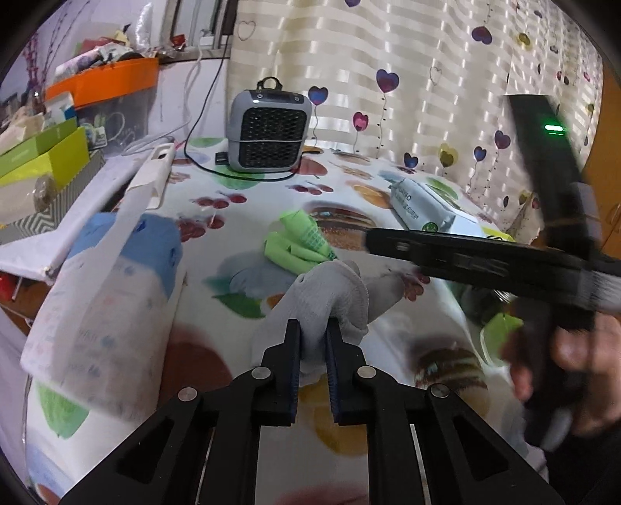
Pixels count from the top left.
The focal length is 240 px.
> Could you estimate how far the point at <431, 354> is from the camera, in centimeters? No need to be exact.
About 19 cm.
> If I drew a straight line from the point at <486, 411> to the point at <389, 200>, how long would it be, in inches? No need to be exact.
Straight line: 13 in.
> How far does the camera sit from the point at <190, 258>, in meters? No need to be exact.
About 0.21 m.
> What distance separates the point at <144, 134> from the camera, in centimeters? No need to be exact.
45 cm from the camera.
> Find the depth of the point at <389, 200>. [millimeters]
It's about 381 mm away.
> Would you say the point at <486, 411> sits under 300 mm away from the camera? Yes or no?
Yes.
